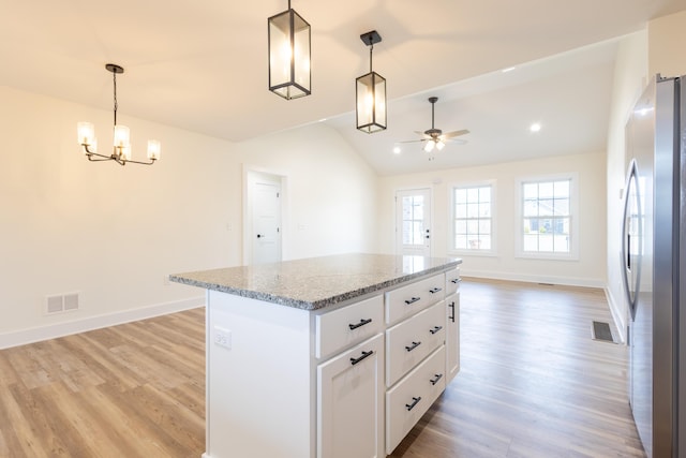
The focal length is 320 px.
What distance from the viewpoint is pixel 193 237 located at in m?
4.54

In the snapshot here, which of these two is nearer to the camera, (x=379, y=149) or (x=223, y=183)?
(x=223, y=183)

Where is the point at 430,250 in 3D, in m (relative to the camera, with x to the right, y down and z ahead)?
(2.08, 0.51, 7.71)

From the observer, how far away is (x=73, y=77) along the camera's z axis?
2908 mm

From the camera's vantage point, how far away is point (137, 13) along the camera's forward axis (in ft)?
6.74

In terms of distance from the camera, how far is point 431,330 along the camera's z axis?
1923 mm

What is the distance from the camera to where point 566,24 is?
2.18 metres

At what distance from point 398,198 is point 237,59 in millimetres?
6086

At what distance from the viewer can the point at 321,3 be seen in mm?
1979

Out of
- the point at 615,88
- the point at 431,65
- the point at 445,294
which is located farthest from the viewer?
the point at 615,88

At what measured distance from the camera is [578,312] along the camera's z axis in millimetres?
4207

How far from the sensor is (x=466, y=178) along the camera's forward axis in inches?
284

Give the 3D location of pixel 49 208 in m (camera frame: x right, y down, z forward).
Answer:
(-3.04, -0.21, 3.36)

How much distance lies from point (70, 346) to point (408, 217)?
22.2ft

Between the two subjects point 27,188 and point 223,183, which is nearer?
point 27,188

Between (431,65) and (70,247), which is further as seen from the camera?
(70,247)

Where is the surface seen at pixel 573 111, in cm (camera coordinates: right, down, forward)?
(362, -185, 507)

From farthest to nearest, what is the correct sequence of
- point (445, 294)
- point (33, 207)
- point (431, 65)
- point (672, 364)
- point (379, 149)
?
point (379, 149), point (33, 207), point (431, 65), point (445, 294), point (672, 364)

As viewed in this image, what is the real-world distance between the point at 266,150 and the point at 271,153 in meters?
0.12

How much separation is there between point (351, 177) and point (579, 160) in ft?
14.7

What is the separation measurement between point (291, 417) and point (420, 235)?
7.05m

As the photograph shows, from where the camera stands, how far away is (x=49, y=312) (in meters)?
3.37

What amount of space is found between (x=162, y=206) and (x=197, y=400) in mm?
2884
